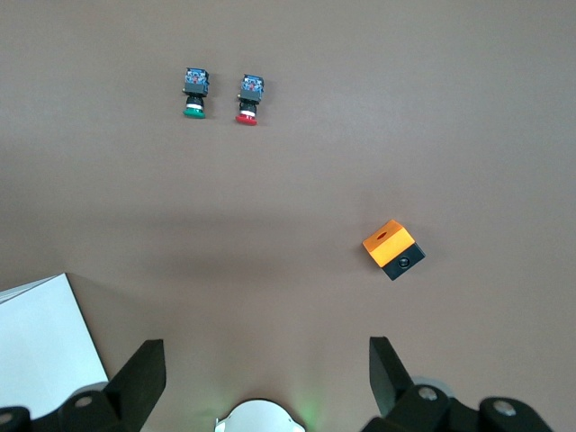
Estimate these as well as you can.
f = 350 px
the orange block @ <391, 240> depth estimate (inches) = 22.9
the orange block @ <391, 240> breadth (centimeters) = 7.2
